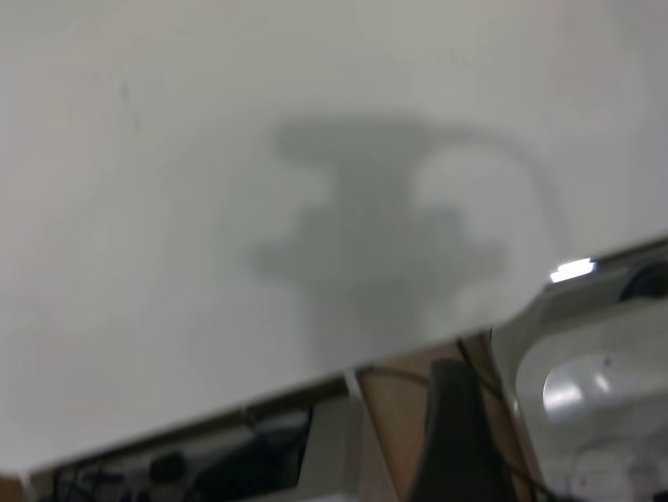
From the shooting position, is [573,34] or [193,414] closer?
[573,34]

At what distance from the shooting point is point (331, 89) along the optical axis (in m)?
0.419

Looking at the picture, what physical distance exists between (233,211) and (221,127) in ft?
0.183

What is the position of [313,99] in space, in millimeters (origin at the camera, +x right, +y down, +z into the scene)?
(-13, -98, 421)

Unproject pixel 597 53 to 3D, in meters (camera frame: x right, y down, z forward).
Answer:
(0.162, -0.121, 0.403)

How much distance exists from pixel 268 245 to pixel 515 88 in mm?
189

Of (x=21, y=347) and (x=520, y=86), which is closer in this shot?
(x=520, y=86)

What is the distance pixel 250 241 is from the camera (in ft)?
1.452

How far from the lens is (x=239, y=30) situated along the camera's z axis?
0.417 meters

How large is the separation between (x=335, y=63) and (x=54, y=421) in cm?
32.6

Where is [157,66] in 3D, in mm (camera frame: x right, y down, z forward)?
(-114, -119, 425)

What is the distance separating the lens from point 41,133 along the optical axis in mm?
440

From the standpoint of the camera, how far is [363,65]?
0.415 meters

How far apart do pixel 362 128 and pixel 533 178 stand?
11.5 centimetres

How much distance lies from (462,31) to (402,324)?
194 mm

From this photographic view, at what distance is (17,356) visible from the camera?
0.473 m

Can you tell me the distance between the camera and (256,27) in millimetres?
416

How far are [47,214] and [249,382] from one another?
0.180m

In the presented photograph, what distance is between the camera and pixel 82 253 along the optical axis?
0.454 metres

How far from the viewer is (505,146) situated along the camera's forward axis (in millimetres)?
417

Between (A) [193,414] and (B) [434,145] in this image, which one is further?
(A) [193,414]
